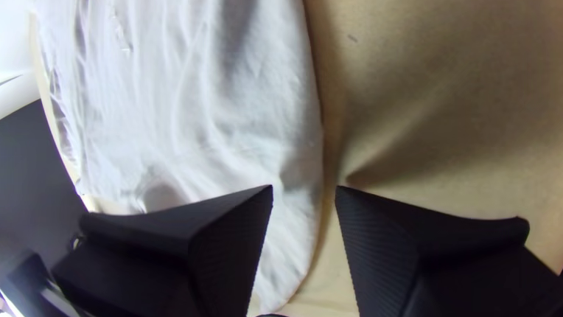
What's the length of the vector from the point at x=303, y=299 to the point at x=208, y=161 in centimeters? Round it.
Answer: 14
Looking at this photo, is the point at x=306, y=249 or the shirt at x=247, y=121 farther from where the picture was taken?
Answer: point at x=306, y=249
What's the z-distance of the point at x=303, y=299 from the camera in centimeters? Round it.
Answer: 20
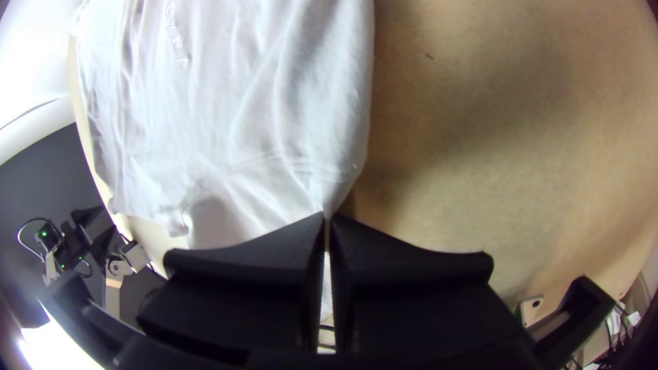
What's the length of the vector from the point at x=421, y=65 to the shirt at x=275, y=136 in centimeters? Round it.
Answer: 8
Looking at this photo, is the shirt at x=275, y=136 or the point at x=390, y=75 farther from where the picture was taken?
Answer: shirt at x=275, y=136
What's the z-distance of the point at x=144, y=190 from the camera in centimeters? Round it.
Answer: 23
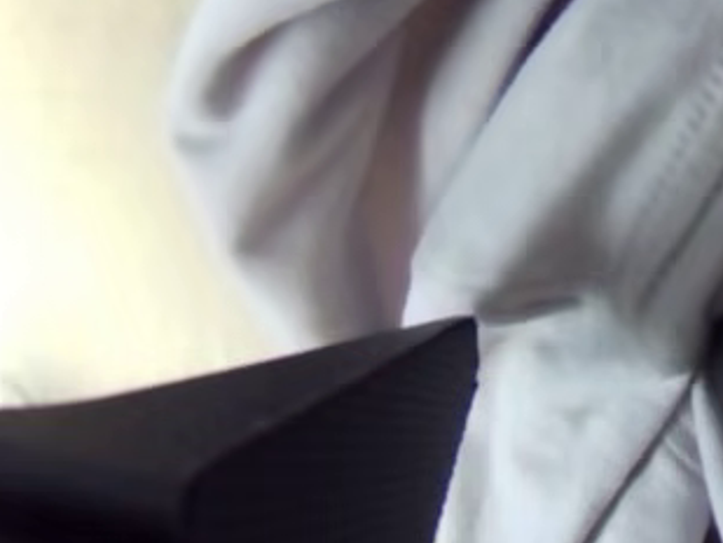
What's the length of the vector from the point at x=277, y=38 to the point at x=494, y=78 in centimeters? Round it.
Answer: 4
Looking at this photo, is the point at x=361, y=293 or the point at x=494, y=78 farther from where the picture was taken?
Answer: point at x=361, y=293
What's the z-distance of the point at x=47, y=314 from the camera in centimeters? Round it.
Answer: 36
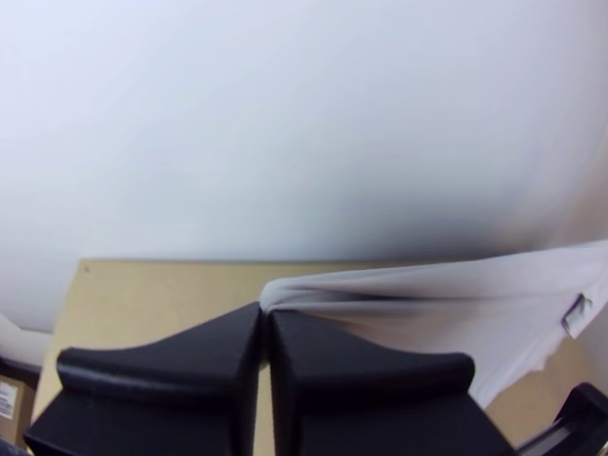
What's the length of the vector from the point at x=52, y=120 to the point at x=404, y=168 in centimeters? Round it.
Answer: 56
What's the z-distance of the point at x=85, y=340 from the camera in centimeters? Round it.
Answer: 34
